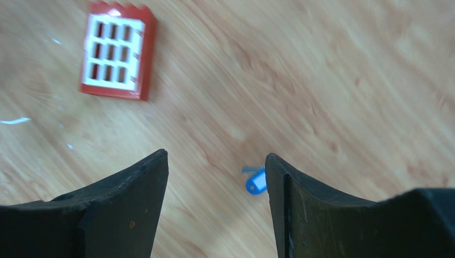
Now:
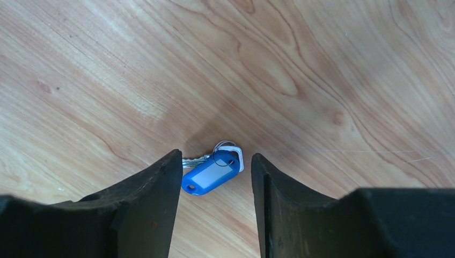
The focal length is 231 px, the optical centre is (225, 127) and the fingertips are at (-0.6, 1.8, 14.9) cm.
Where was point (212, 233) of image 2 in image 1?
[258, 231]
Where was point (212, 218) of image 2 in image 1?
[260, 217]
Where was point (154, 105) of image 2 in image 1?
[241, 133]
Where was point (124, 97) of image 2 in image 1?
[225, 127]
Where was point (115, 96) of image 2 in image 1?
[221, 126]
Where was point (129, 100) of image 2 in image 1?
[227, 129]
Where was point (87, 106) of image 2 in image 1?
[203, 130]
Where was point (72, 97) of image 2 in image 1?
[197, 124]
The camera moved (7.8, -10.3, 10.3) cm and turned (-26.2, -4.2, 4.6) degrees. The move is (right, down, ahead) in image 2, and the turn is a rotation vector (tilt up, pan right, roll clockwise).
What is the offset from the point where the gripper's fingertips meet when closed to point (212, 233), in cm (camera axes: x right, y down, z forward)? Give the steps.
In image 1: (258, 231)
Lens distortion: small
Without the rotation = (258, 231) rotated by (26.2, 4.2, -4.6) degrees = (276, 116)
Shift in y = 116 - 233 = -117 px
Pixels from centre = 116 - 127 = -11 px
Depth = (focal length * move down - pixels from centre * move ahead) / shift = (231 * (-10.3) - (-11) * 10.3) / (-117) = (-2379.3 - (-113.3)) / (-117) = -2266 / (-117) = 19.4 cm
Right of the camera = (x - centre x) * depth / focal length = (212 - 225) * 19.4 / 231 = -1.1 cm
Down from the camera = (y - centre y) * depth / focal length = (233 - 127) * 19.4 / 231 = 8.9 cm
Offset = (right, down, depth) - fingertips = (-1.1, 8.9, 19.4) - (-0.6, 1.8, 14.9) = (-0.5, 7.1, 4.5) cm
Would closing now pinch that exact spot? no
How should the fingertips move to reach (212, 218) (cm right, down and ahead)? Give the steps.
In image 1: (260, 217)
Lens distortion: small
Without the rotation = (260, 217) rotated by (26.2, 4.2, -4.6) degrees = (278, 104)
Shift in y = 104 - 218 = -114 px
Pixels from centre = 104 - 127 = -23 px
Depth = (focal length * move down - pixels from centre * move ahead) / shift = (231 * (-10.3) - (-23) * 10.3) / (-114) = (-2379.3 - (-236.9)) / (-114) = -2142.4 / (-114) = 18.8 cm
Right of the camera = (x - centre x) * depth / focal length = (212 - 225) * 18.8 / 231 = -1.1 cm
Down from the camera = (y - centre y) * depth / focal length = (218 - 127) * 18.8 / 231 = 7.4 cm
Offset = (right, down, depth) - fingertips = (-1.1, 7.4, 18.8) - (-0.6, 1.8, 14.9) = (-0.5, 5.6, 3.9) cm
Would closing now pinch that exact spot? no
